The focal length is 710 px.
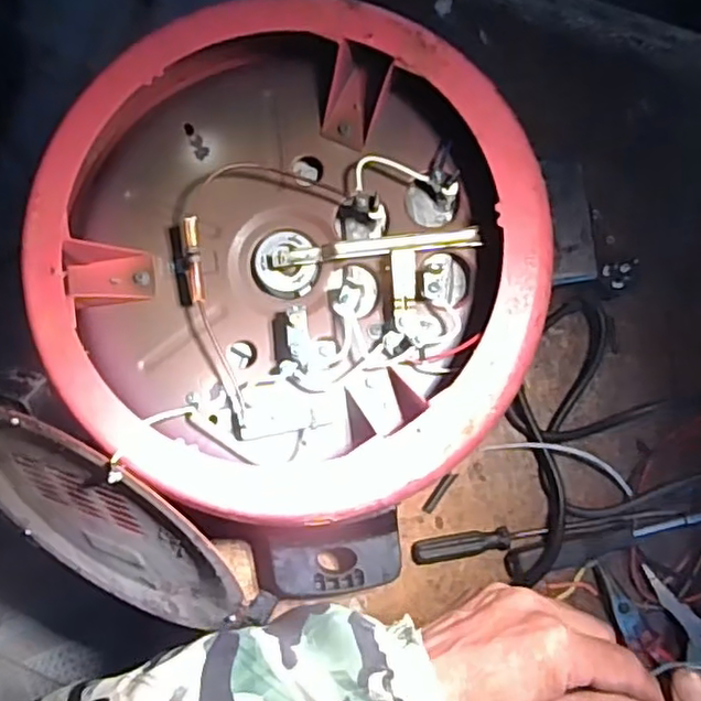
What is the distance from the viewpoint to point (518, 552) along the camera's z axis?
0.58m

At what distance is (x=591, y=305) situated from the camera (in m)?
0.60

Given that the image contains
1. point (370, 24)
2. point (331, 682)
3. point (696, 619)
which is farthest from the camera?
point (696, 619)

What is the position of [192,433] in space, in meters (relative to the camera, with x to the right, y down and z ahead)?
(-0.103, 0.055, 0.454)

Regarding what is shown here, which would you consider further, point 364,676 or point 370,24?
point 370,24

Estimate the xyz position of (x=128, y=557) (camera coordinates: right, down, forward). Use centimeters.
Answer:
(-17.2, 16.1, 53.6)

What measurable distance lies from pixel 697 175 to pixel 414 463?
40.6 centimetres

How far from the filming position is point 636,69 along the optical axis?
2.145ft

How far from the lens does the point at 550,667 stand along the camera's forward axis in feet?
1.08

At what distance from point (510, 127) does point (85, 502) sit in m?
0.38

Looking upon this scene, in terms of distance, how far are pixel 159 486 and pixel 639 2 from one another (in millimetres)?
1536

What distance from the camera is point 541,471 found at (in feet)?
1.95

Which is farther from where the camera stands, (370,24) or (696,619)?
(696,619)

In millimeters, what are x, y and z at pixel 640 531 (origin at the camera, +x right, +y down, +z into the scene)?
(235, 149, 585)

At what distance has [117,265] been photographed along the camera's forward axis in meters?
0.46

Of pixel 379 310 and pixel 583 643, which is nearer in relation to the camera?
pixel 583 643

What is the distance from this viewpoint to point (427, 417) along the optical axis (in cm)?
40.6

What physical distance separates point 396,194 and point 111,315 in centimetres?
20.7

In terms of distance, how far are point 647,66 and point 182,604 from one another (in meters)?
0.61

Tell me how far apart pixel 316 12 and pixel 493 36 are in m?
0.28

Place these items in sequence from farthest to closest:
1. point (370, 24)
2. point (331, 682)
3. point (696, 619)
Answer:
1. point (696, 619)
2. point (370, 24)
3. point (331, 682)

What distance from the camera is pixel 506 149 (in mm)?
427

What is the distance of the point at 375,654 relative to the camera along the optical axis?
1.109 ft
